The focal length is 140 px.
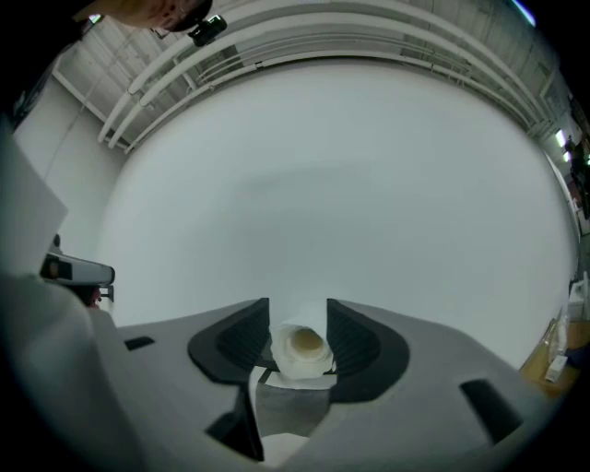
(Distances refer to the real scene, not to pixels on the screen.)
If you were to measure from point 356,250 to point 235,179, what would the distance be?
356 millimetres

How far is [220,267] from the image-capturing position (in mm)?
288

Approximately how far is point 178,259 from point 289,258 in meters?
0.327

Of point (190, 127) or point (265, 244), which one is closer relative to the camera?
point (265, 244)

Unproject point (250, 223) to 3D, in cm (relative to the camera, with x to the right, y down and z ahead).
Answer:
(-10.4, -2.0, 30.6)

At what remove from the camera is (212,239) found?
1.034 ft

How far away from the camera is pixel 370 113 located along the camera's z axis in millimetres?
359

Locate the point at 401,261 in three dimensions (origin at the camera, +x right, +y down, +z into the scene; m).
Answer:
(0.200, 0.055, 0.225)

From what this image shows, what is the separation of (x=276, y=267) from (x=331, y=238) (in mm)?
122

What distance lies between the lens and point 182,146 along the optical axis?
0.550 m

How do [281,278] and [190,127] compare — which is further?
[190,127]

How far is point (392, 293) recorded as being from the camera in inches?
8.32

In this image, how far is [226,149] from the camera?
1.378ft

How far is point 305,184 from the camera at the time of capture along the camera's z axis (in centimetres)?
31.0

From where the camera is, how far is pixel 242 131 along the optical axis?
0.439 m

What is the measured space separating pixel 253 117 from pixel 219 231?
49.0 centimetres

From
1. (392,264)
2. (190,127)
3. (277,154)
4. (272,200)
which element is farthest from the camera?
(190,127)
